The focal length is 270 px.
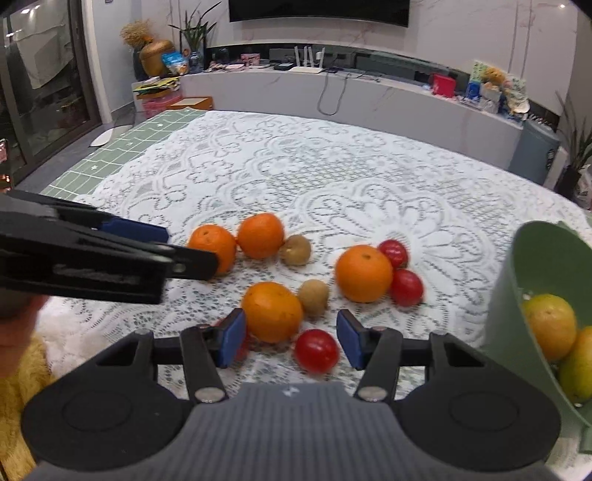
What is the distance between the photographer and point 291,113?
1.687 m

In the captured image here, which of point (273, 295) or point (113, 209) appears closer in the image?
point (273, 295)

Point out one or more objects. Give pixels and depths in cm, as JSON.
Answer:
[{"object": "green bowl", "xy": [507, 315], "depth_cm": 13.2}, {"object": "red tomato", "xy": [316, 350], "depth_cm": 17.3}, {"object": "green grid mat", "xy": [122, 152], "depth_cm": 46.3}]

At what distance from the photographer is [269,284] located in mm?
194

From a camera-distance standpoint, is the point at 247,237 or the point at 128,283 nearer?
the point at 128,283

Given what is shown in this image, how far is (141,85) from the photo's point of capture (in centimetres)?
170.7

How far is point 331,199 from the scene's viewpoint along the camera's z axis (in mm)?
327

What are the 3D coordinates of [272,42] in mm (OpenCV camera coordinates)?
(-139, -1479, 1586)

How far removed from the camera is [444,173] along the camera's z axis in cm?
38.6

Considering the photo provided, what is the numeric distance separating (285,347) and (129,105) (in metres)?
2.942

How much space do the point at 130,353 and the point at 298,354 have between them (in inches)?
4.89

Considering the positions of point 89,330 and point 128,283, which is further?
point 89,330

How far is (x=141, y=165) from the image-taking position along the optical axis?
40.9 centimetres

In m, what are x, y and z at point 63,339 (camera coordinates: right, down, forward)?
(-0.217, 0.086, 0.186)

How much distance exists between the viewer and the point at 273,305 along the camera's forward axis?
0.598 ft

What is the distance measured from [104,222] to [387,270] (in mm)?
213

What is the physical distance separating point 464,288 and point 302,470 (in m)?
0.253

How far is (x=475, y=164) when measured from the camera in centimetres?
42.2
